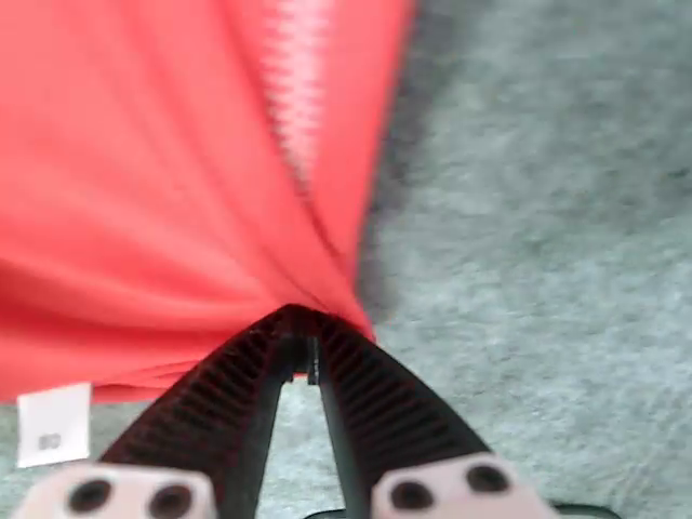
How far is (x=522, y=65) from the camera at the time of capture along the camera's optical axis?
0.088 meters

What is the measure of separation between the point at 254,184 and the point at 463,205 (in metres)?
0.046

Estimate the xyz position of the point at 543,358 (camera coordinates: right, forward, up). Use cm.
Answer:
(5.9, 14.1, -3.0)

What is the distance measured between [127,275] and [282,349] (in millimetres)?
44

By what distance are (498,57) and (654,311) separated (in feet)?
0.280

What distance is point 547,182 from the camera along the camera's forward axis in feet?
0.342

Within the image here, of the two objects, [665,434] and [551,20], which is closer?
[551,20]

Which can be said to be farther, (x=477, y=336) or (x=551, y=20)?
(x=477, y=336)

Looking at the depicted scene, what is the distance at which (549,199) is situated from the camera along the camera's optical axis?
107mm

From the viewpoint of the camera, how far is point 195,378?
0.324 feet

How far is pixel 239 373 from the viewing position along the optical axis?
10.1 cm

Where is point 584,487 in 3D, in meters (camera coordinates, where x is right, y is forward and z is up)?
(0.094, 0.189, -0.090)

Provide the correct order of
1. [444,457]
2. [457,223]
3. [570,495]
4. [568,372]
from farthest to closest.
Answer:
[570,495] → [568,372] → [457,223] → [444,457]

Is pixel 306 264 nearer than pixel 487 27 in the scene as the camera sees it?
No

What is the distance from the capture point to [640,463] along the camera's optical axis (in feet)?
0.588

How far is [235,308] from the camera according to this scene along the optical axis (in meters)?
0.127

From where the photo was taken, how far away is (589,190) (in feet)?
0.346

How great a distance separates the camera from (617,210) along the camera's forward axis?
0.109 meters

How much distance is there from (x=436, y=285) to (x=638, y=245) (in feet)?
0.155

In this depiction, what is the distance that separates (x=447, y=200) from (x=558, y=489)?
0.146 meters

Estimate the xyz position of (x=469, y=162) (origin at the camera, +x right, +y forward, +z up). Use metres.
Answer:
(0.027, 0.101, 0.018)

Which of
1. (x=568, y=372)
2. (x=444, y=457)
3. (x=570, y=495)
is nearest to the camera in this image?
(x=444, y=457)
